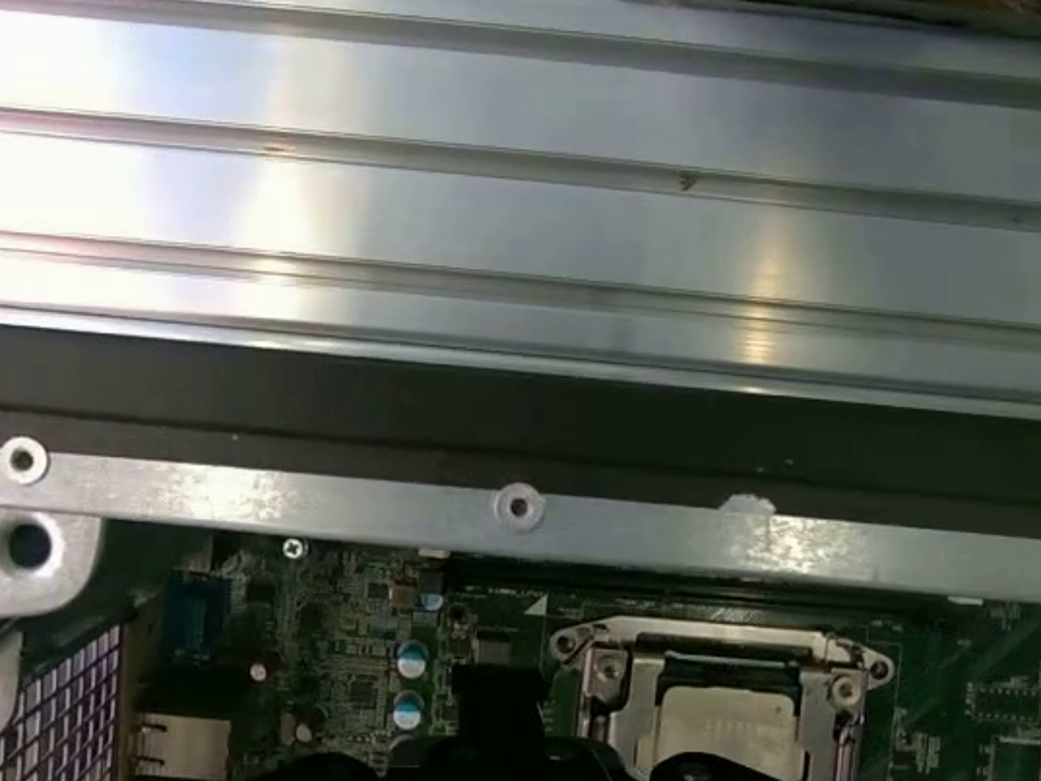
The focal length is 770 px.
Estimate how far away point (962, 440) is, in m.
0.077
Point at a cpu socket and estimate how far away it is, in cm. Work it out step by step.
Location: (768, 700)
Opposite edges: (582, 689), (862, 721)
Size in the image = √((862 − 582)² + (721 − 689)²) = 282 px
True size ≈ 8.4 cm
Depth = focal length × true size / size in the image = 770 × 8.4 / 282 = 22.9 cm
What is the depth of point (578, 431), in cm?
7.7
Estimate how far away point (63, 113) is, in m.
0.244
